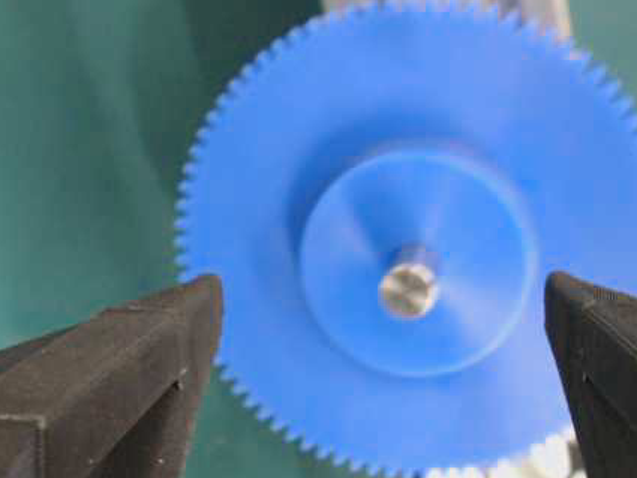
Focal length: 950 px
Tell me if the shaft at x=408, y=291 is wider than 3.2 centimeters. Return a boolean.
False
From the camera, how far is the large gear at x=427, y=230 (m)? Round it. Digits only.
0.22
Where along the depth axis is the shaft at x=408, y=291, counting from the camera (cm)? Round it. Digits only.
21
